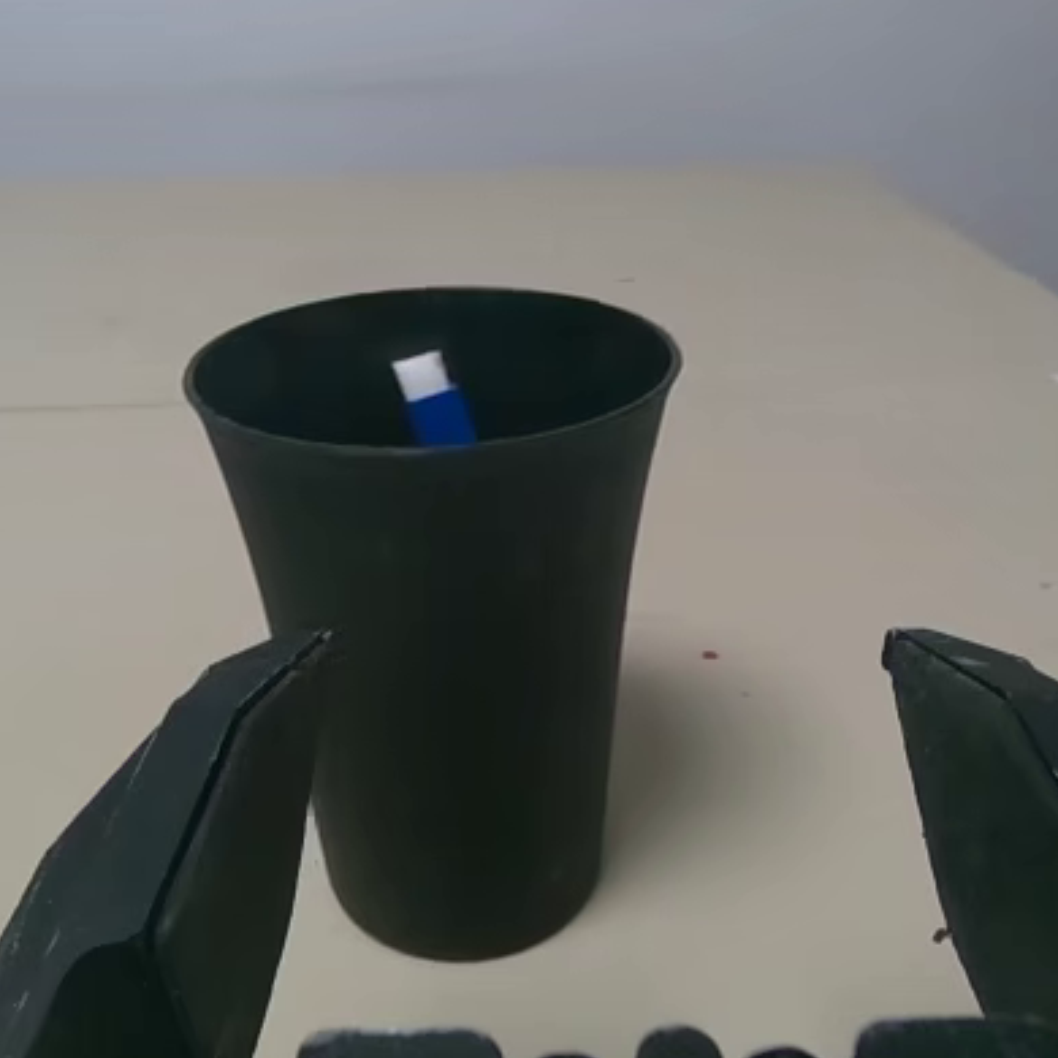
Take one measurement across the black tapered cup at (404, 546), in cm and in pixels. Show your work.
Real span ≈ 13.0 cm
Opposite edges: (347, 916), (445, 289)
Span in the image = √((445 - 347)² + (916 - 289)²) = 635 px
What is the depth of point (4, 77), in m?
1.167
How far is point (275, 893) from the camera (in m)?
0.103
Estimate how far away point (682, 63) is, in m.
1.155
